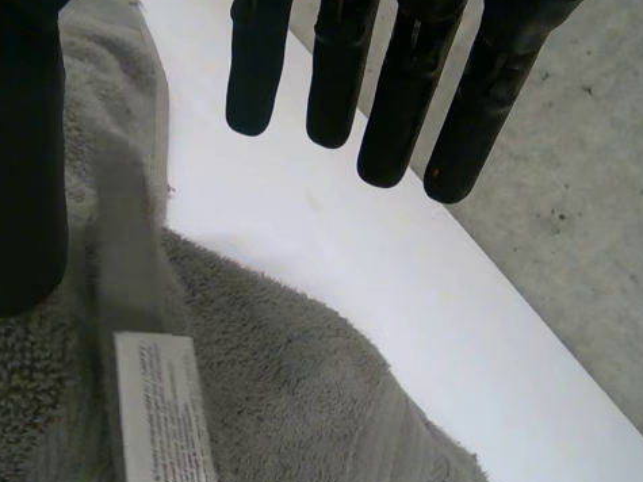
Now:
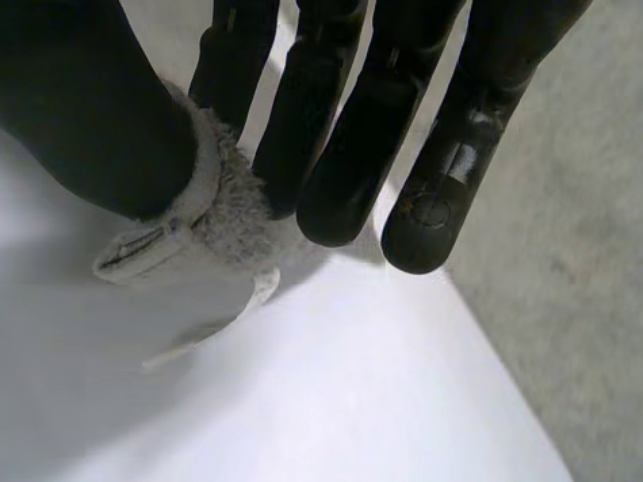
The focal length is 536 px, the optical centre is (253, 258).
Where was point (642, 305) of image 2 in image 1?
out of view
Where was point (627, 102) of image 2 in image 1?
out of view
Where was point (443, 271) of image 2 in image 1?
[600, 388]
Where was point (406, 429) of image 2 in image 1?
out of view
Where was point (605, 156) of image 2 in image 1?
out of view
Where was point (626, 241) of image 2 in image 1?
out of view
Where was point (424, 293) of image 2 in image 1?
[587, 435]
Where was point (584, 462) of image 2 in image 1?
out of view
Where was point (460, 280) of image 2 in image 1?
[626, 399]
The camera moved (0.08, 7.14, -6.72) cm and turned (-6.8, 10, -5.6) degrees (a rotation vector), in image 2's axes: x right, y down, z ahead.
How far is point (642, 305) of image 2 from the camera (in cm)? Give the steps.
Same point in image 1: out of view, so can't triangulate
Estimated depth ≈ 54.2 cm
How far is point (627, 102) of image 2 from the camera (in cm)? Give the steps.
Same point in image 1: out of view, so can't triangulate
Estimated depth ≈ 52.1 cm
